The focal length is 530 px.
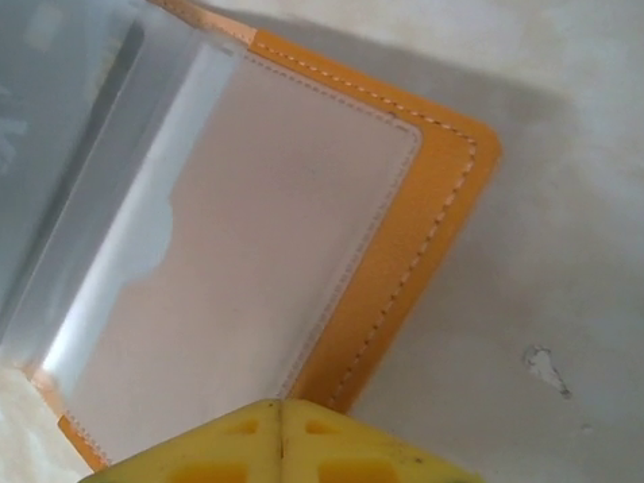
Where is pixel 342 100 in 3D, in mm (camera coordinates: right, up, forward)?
(4, 26, 98)

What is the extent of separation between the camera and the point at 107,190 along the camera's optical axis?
0.387 feet

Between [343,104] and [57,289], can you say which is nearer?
[343,104]

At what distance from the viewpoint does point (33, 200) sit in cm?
12.1

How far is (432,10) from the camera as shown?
118 millimetres

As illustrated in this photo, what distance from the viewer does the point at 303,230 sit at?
0.322 ft

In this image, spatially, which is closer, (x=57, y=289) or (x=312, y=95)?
(x=312, y=95)

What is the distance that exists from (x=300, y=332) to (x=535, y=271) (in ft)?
0.173

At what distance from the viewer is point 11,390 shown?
0.457 feet

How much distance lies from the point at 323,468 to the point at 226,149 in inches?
2.53

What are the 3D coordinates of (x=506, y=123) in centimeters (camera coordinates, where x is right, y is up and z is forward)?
(3.9, 2.5, 11.6)

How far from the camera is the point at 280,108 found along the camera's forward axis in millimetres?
103

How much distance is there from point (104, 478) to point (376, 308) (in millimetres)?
49

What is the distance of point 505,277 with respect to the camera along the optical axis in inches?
4.58

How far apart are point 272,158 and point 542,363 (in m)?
0.071

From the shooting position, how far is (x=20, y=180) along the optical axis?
121 millimetres

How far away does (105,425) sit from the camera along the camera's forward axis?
0.115m

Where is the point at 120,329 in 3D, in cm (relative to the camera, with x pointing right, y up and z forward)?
(-4.5, -2.0, 11.5)

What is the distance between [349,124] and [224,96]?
0.030 m

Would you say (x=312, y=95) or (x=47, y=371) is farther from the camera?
(x=47, y=371)

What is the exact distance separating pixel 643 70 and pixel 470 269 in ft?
0.173
